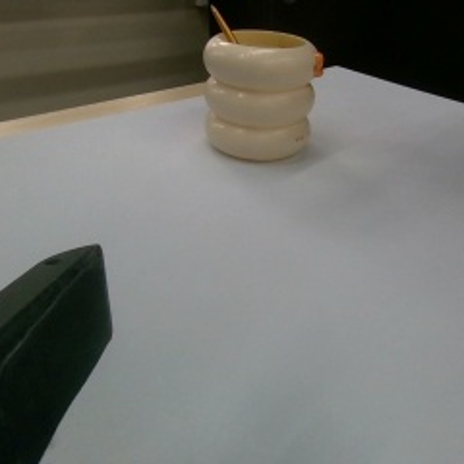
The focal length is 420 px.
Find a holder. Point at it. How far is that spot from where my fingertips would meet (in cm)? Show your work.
Where the fingertips would meet: pixel (300, 260), depth ≈ 11.4 cm
Holder: pixel (258, 95), depth ≈ 35.4 cm
Ahead = object depth − fingertip depth = 35.4 − 11.4 = 24.0 cm
Right of the fingertips ≈ -1.6 cm
Down from the fingertips ≈ -12.3 cm
Distance = √(ahead² + right² + down²) = √(24.0² + (-1.6)² + (-12.3)²) = 27.0 cm
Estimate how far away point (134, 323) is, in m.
0.22
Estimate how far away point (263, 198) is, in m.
0.34
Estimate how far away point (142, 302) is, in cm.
23.5
